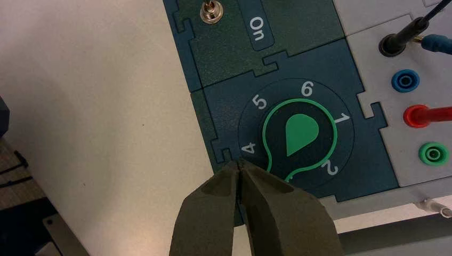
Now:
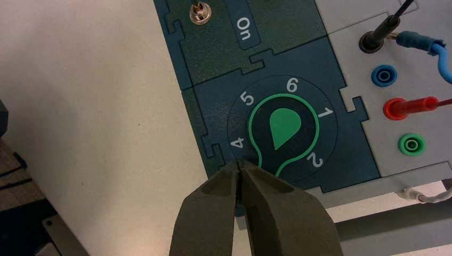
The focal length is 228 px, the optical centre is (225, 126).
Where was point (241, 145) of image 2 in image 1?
[252, 151]
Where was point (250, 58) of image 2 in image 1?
[263, 60]
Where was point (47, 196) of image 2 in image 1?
[48, 195]
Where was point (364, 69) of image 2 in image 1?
[384, 73]
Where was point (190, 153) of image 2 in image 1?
[195, 155]
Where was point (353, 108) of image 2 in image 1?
[371, 114]
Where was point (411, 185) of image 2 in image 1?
[432, 197]
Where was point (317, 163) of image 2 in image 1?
[332, 171]
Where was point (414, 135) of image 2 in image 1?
[436, 144]
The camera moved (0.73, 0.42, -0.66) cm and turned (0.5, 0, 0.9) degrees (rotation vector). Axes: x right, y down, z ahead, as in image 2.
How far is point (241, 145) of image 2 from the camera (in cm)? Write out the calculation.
Match in image 1: (252, 151)
Lens distortion: small
With the camera's turn undone = (252, 151) rotated by (-0.5, 0, -0.9) degrees = (252, 153)
Disparity in x = 252 - 241 = 11 px
Pixels from centre = 252 - 225 = 27 px
Depth = (focal length · move right - pixels from centre · move ahead) / disparity = (228 · 0.73 - 27 · (-0.66)) / 11 = (166.44 - (-17.82)) / 11 = 184.26 / 11 = 16.8 cm
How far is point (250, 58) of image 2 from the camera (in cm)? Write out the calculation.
Match in image 1: (263, 60)
Lens distortion: small
With the camera's turn undone = (263, 60) rotated by (-0.5, 0, -0.9) degrees = (262, 62)
Disparity in x = 262 - 250 = 12 px
Pixels from centre = 262 - 225 = 37 px
Depth = (focal length · move right - pixels from centre · move ahead) / disparity = (228 · 0.73 - 37 · (-0.66)) / 12 = (166.44 - (-24.42)) / 12 = 190.86 / 12 = 15.9 cm
